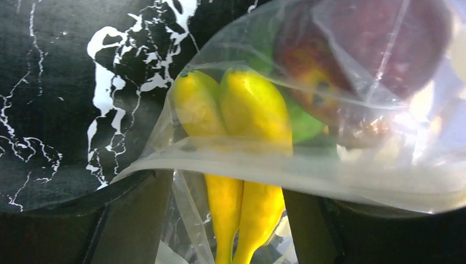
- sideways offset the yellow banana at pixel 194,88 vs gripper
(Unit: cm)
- 1.6 centimeters left
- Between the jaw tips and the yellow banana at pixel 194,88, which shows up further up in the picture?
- The yellow banana at pixel 194,88
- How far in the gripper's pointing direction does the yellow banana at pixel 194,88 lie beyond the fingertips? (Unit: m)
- Approximately 0.017 meters
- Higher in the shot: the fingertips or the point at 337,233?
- The fingertips
